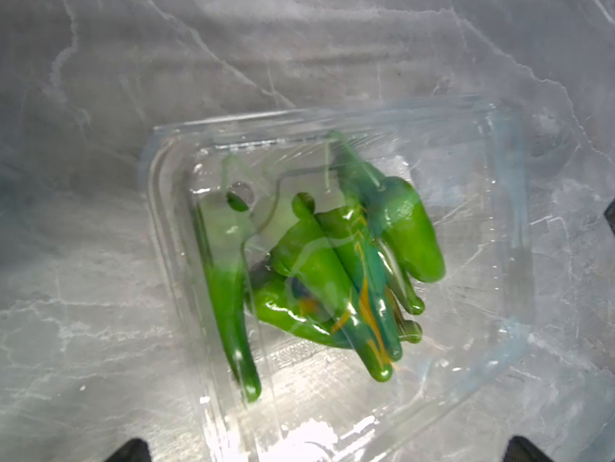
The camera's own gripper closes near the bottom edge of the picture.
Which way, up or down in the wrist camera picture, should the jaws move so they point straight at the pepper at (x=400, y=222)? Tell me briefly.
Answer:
In the picture, up.
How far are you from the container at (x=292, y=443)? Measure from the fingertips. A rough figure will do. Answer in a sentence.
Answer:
It's 5 in.
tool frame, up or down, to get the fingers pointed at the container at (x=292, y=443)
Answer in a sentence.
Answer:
Move down.
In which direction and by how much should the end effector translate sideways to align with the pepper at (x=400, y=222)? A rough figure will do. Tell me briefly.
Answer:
Roughly 1 in to the right.
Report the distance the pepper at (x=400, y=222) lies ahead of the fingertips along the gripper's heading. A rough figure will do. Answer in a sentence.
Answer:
I'd say 3 in.
